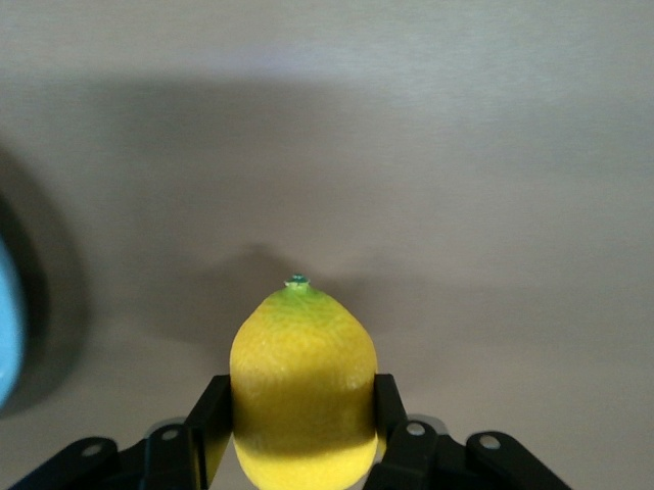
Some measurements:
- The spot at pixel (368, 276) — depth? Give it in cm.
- 20.5 centimetres from the camera.
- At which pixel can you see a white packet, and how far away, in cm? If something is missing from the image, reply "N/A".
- N/A
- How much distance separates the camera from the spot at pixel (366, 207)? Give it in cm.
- Around 19.2 centimetres.
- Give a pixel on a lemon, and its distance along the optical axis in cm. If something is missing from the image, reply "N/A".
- (302, 383), 14.0 centimetres
